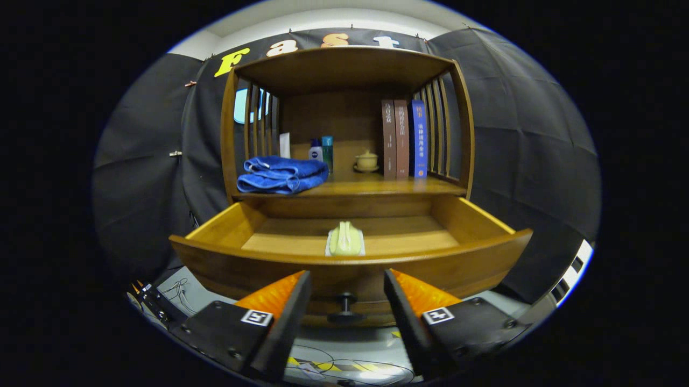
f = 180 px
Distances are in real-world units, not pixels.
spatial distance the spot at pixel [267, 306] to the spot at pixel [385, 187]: 0.341 meters
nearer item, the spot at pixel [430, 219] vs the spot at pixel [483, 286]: the spot at pixel [483, 286]
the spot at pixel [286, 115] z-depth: 0.596 meters
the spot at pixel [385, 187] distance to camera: 0.377 meters
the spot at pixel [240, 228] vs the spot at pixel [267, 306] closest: the spot at pixel [267, 306]
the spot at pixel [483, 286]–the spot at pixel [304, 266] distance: 0.253 meters
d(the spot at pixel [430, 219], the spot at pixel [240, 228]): 0.488 meters
